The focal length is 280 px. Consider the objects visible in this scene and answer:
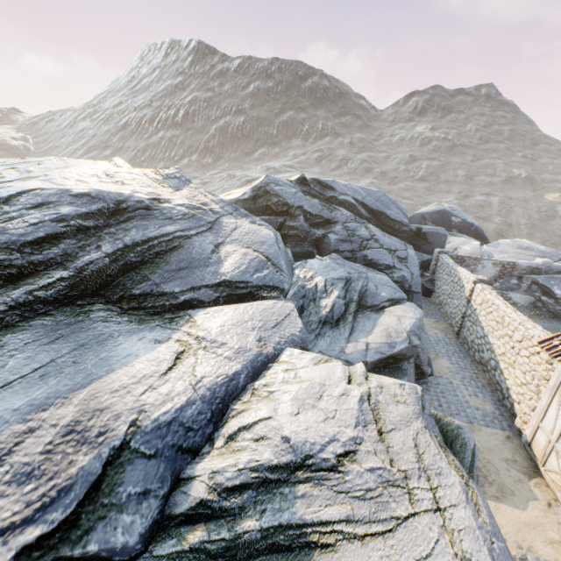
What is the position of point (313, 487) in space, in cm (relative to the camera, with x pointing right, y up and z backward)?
(49, -308, -416)

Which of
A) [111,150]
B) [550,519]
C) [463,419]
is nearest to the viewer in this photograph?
[550,519]

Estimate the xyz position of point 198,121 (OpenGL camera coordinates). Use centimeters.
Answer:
(-2323, 4509, -7950)

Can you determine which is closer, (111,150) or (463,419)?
(463,419)

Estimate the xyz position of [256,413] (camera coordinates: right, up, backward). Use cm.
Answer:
(-45, -249, -527)

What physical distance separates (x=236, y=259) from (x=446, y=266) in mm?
13913

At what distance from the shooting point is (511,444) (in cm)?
849

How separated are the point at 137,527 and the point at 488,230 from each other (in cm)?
5293

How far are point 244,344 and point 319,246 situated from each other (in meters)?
11.4

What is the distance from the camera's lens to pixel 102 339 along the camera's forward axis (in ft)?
21.8

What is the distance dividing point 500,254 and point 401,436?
934 inches

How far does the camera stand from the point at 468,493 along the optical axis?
3.98 metres

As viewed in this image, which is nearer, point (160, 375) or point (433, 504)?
point (433, 504)

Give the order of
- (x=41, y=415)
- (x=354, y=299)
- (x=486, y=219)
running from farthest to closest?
(x=486, y=219)
(x=354, y=299)
(x=41, y=415)

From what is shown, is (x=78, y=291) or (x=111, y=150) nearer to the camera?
(x=78, y=291)

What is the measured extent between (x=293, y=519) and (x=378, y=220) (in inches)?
776

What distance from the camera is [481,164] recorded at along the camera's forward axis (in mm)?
68562

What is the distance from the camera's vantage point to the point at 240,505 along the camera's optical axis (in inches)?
164

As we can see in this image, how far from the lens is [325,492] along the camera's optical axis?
4.11 m

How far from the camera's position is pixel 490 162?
70062 millimetres

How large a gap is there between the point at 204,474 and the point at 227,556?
41.7 inches

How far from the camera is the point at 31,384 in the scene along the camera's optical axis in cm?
537

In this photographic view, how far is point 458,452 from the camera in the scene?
519cm
